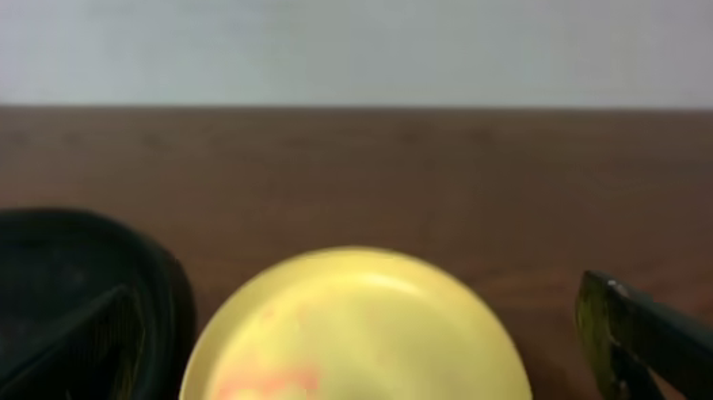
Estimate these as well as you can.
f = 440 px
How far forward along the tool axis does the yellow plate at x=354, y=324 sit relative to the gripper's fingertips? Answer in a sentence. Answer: In the gripper's forward direction, the gap from the tips to the yellow plate measures 15.2 centimetres.
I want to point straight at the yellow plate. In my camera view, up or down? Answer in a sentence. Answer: In this camera frame, the fingers aim at the yellow plate once they move down.
